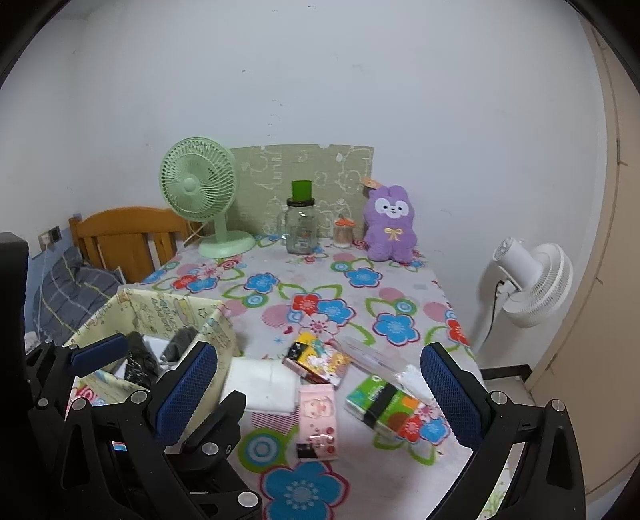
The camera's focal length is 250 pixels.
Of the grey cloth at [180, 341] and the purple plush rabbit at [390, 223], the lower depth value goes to the grey cloth.
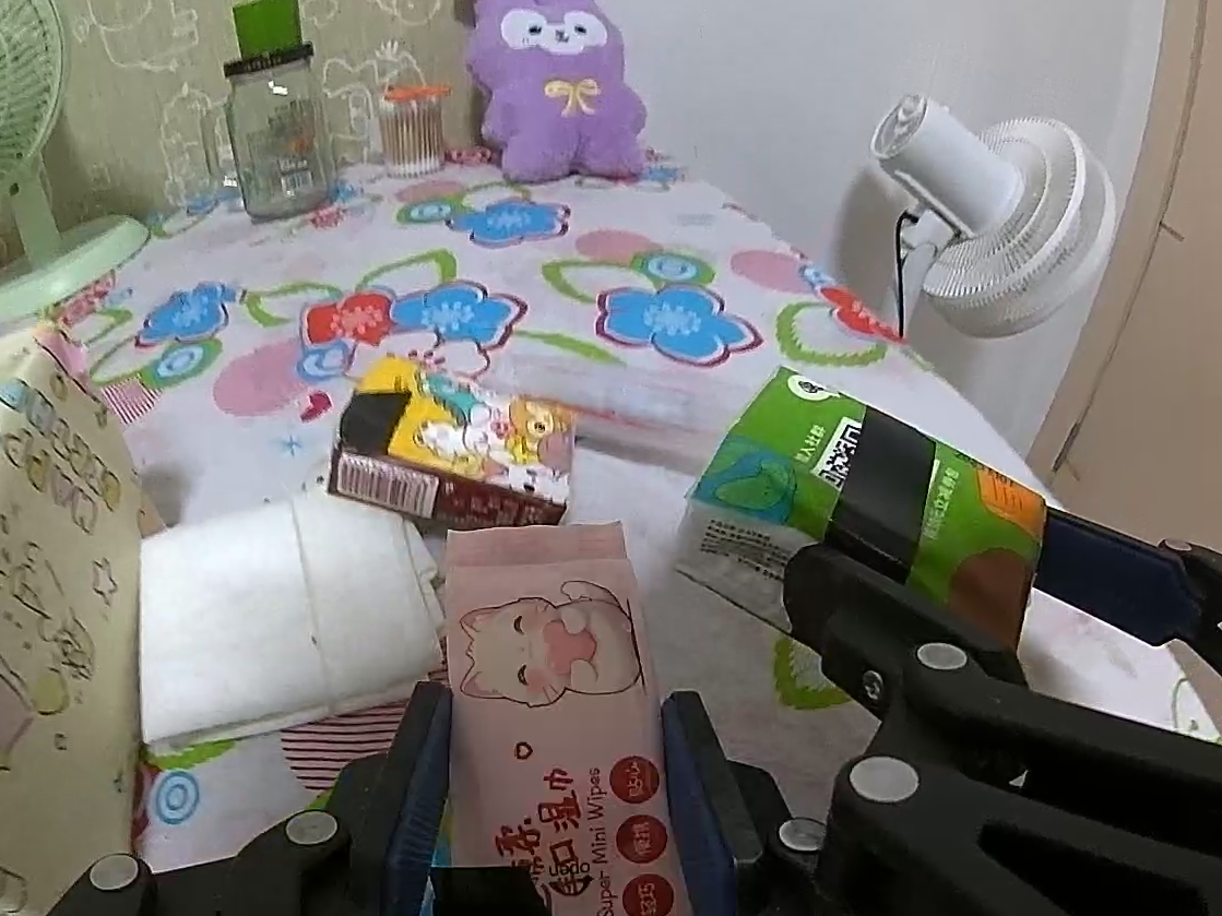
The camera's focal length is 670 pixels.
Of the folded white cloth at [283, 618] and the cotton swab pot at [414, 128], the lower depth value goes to the folded white cloth.
